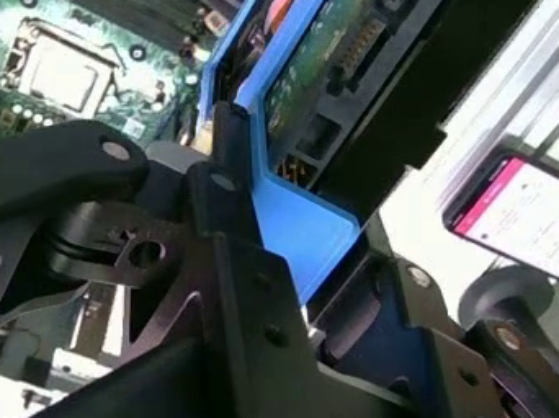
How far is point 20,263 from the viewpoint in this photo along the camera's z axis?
100mm

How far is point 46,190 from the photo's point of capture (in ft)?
0.30

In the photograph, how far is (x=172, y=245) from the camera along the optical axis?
11.2 cm

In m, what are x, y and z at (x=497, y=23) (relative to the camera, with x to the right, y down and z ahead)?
(0.039, -0.034, 0.119)

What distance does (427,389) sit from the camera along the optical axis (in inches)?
3.73

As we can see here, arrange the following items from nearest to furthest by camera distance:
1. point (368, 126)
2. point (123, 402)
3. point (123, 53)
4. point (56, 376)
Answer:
point (123, 402) < point (368, 126) < point (56, 376) < point (123, 53)

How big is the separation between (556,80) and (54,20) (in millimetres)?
344

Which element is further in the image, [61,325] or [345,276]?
[61,325]

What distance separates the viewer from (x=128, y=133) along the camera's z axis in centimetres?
44.7

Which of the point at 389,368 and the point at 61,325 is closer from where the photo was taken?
the point at 389,368

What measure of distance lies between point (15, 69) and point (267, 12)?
273 mm

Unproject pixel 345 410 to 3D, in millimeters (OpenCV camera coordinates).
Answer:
(9, 27, 87)

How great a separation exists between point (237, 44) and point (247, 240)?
0.432 feet

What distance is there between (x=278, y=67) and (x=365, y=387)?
86 mm

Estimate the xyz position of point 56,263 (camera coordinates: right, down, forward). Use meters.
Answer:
(-0.036, 0.009, 0.102)

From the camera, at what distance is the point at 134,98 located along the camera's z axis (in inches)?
17.06

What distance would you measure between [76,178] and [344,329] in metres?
0.06

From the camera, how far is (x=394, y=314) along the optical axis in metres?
0.12

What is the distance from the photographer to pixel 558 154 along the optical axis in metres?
0.50

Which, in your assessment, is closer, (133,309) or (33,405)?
(133,309)

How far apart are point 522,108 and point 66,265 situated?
0.44 m

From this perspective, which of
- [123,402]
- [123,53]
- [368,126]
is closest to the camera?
[123,402]

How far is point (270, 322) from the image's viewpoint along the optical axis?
8.5cm
